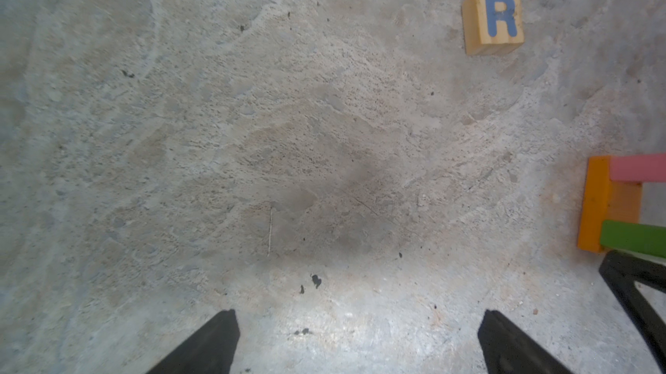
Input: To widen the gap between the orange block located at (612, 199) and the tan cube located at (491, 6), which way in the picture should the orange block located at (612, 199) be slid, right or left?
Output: right
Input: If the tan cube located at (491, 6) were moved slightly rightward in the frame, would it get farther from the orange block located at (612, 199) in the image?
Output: no
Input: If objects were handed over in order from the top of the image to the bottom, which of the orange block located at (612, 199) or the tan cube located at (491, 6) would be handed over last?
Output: the orange block
